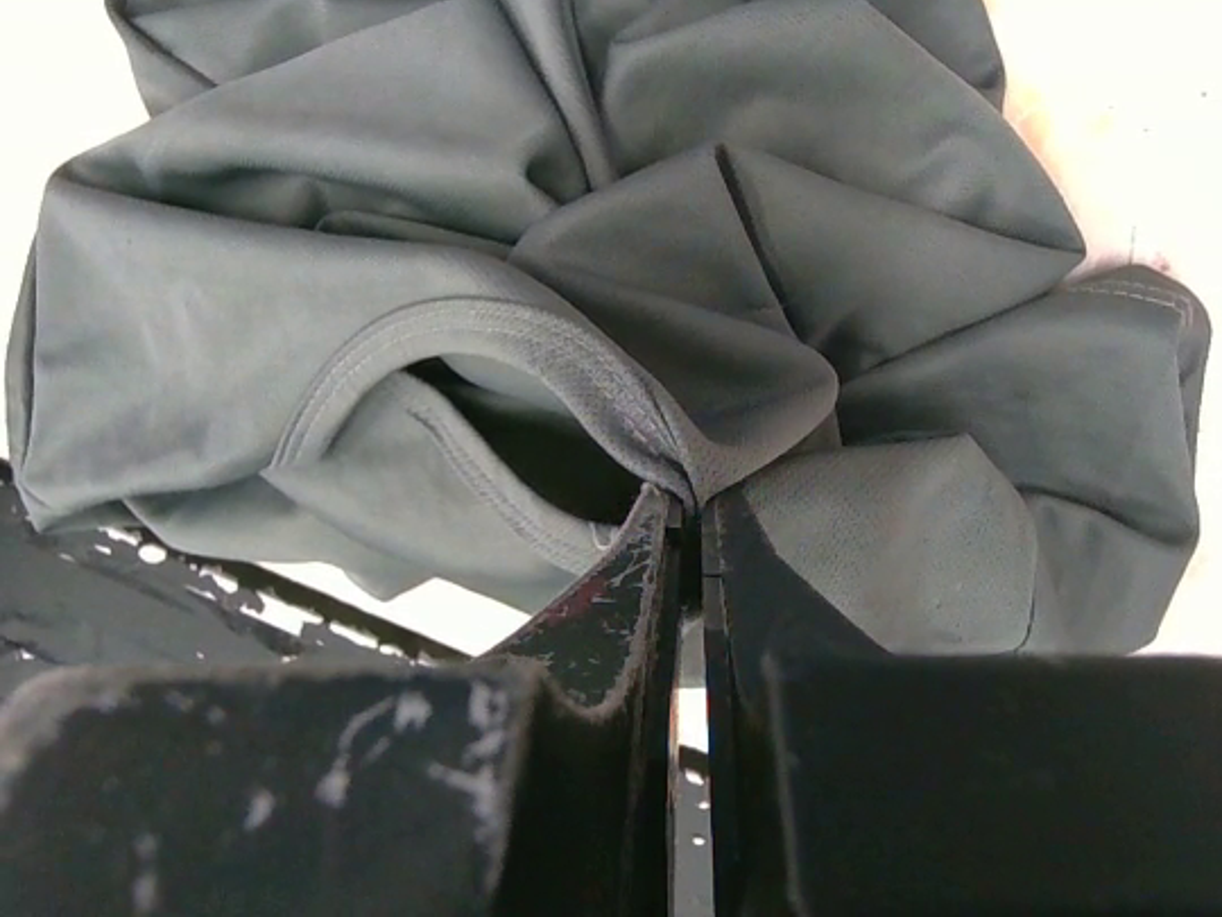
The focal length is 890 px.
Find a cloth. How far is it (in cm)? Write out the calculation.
Location: (546, 191)
Opposite edges: (83, 155), (1078, 258)
Size in the image = sqrt((1078 - 83)^2 + (258 - 155)^2) = 1000 px
Actual size: about 25.8 cm
Depth = focal length * actual size / size in the image = 890 * 25.8 / 1000 = 23.0 cm
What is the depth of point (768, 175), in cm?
20.5
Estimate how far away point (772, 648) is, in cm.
8.1
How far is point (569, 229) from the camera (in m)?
0.197
